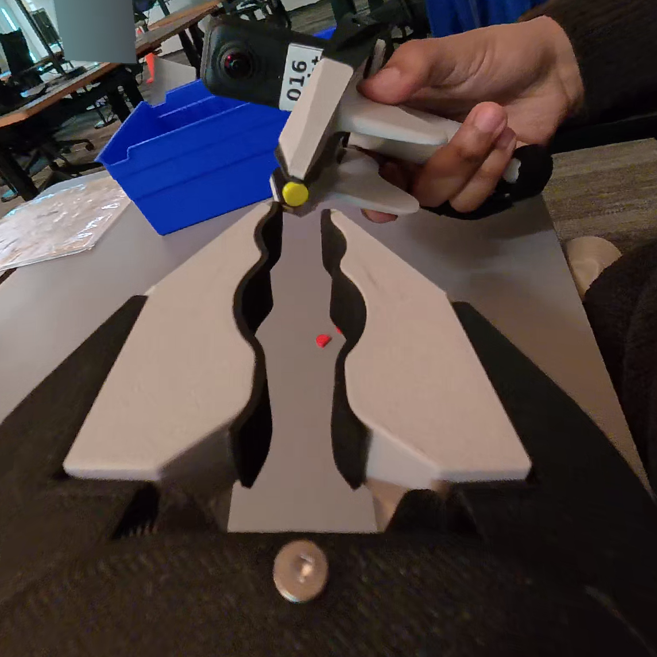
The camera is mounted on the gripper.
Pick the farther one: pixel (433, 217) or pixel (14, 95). pixel (14, 95)
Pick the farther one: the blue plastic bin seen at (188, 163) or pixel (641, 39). the blue plastic bin seen at (188, 163)
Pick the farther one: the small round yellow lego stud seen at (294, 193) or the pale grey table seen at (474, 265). the pale grey table
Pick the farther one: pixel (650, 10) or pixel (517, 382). pixel (650, 10)
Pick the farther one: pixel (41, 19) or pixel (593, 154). pixel (41, 19)
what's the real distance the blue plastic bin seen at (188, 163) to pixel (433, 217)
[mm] ~241 mm
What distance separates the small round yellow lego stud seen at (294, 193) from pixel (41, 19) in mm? ~4749 mm
